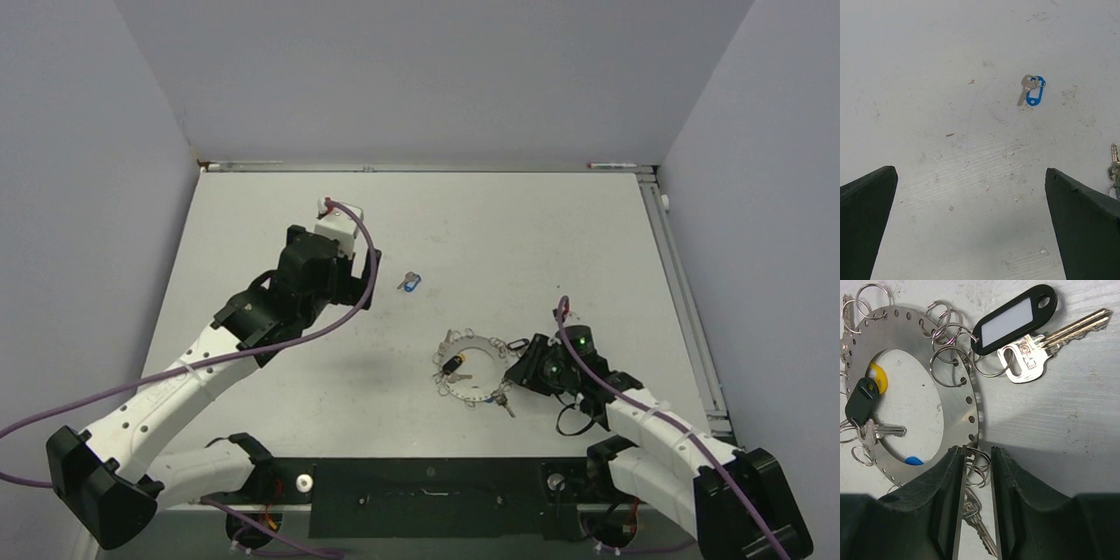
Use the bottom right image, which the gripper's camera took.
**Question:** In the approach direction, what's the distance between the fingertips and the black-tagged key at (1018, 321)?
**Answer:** 0.028 metres

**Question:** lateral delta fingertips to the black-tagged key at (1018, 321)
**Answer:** right: 0.019 metres

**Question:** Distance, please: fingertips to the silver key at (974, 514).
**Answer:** 0.054 metres

